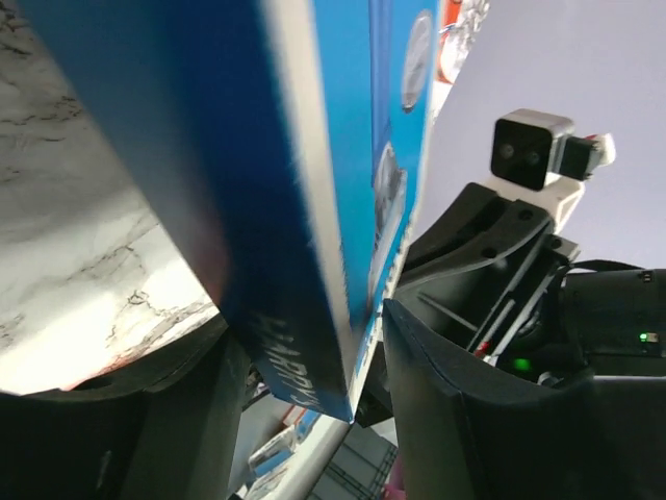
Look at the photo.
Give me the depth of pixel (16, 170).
Around 0.12m.
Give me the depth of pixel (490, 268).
Around 0.22m.
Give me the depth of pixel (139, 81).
Around 0.05m.
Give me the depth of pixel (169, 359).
Around 0.09m.
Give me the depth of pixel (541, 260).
Around 0.23m.
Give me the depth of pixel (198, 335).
Around 0.10m.
